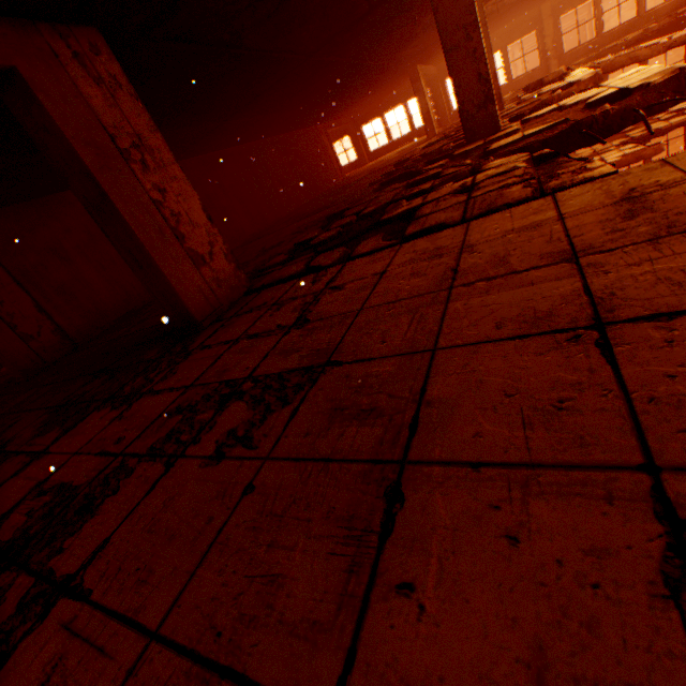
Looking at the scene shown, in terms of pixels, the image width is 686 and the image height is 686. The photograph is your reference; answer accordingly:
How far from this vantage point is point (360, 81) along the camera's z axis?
1138cm

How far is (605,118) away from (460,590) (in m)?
5.27

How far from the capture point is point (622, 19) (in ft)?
75.7

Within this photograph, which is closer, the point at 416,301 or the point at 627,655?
the point at 627,655

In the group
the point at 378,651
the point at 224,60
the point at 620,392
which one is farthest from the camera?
the point at 224,60

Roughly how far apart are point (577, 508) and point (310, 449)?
0.79 m

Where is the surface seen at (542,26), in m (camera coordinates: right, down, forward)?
(8.87, -14.05, 15.21)

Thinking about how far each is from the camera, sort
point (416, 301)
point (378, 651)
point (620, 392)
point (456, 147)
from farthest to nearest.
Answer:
point (456, 147) → point (416, 301) → point (620, 392) → point (378, 651)

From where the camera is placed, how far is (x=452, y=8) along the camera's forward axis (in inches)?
213

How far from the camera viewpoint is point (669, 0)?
13.8 m

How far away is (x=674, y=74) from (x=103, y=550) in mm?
6476

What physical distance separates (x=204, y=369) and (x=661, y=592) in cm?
243

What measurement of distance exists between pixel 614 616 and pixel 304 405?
112 cm

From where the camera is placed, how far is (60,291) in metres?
6.74

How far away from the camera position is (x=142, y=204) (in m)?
3.17

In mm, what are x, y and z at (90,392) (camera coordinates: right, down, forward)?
(-2435, 481, 3309)

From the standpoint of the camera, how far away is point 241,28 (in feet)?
14.5

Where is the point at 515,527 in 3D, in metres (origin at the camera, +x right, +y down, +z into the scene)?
(0.37, 0.39, 0.73)

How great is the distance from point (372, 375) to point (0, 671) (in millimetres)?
1462

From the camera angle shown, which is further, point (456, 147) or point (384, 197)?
point (456, 147)

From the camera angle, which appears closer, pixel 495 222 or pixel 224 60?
pixel 495 222

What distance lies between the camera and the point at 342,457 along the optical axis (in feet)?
3.69

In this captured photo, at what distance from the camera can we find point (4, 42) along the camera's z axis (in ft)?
8.16
